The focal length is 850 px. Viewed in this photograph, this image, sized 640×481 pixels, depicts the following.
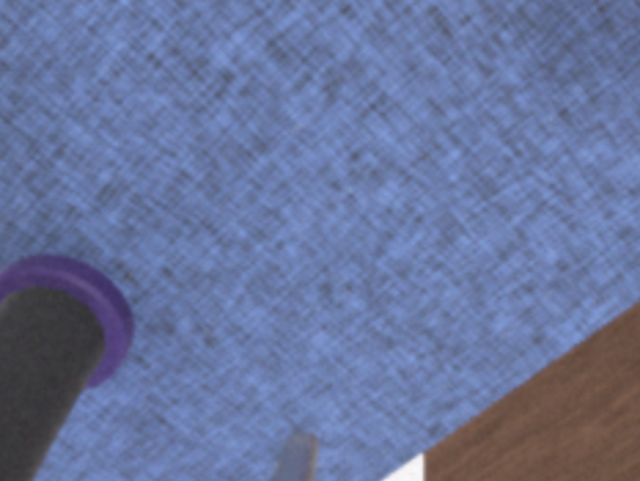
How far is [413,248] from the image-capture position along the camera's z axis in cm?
51.0

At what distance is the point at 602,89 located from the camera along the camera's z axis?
45.5 centimetres

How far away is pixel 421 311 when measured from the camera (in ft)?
1.733

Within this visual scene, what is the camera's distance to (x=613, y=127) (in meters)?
0.463

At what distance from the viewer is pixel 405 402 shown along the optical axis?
559mm

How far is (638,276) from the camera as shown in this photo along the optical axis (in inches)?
19.63

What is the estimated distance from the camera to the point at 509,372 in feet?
1.770

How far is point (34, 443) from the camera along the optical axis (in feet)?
1.411

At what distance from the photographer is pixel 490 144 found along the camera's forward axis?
0.477m
